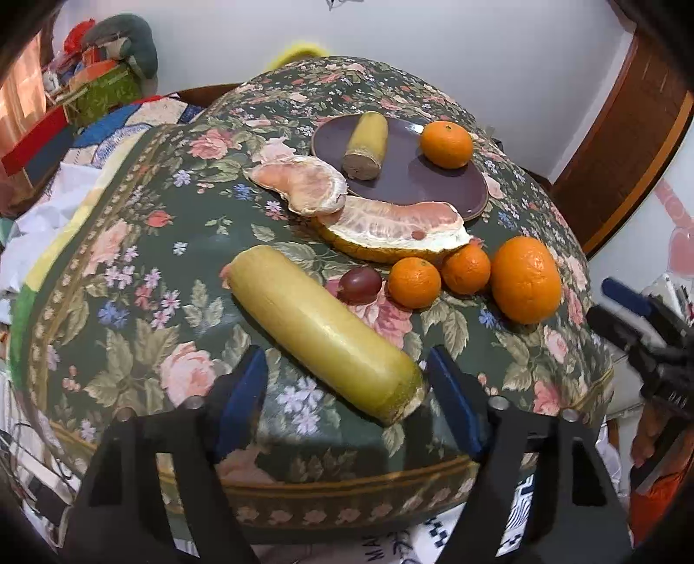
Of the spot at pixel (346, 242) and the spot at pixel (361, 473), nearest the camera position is the spot at pixel (361, 473).
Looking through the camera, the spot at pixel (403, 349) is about 14.8 centimeters away.
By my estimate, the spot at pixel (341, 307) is 12.6 centimeters from the camera.
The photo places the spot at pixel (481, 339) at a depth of 16.3 centimeters.
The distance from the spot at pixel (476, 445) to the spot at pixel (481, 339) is 11.6 centimeters.
